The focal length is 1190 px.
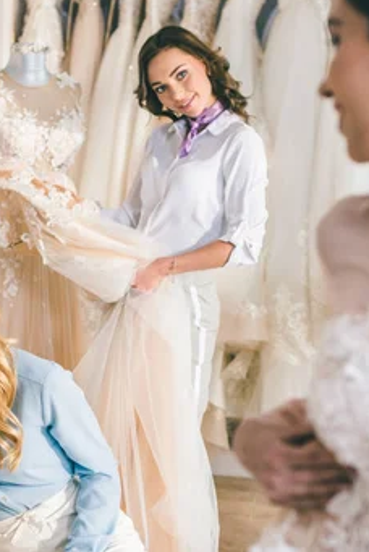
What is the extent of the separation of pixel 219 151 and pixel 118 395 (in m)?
0.68

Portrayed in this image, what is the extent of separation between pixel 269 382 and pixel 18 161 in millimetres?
1367

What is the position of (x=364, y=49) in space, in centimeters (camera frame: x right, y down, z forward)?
(13, -17, 91)

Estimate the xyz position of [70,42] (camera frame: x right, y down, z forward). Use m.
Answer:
(-0.41, -0.82, 4.29)

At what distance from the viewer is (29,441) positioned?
2275 millimetres

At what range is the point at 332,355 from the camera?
93cm

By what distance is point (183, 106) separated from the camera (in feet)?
10.0

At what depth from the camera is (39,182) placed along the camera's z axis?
3061mm

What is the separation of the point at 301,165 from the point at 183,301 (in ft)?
3.88

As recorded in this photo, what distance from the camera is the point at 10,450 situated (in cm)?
223

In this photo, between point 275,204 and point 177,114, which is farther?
point 275,204

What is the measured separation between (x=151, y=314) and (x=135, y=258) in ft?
0.48

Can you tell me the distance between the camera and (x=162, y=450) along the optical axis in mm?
2859

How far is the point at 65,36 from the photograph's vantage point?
4342mm

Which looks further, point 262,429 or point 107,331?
point 107,331

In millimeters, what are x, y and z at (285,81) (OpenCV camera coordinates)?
(337, -647, 4065)

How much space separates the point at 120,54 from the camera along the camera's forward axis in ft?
13.6

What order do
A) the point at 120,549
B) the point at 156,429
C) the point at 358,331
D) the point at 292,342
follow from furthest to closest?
the point at 292,342, the point at 156,429, the point at 120,549, the point at 358,331

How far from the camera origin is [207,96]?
3.09 m

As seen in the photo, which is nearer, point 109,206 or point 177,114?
point 177,114

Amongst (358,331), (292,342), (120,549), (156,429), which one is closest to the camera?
(358,331)

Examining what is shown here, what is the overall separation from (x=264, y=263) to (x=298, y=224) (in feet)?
0.58

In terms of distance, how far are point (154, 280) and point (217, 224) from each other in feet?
0.86
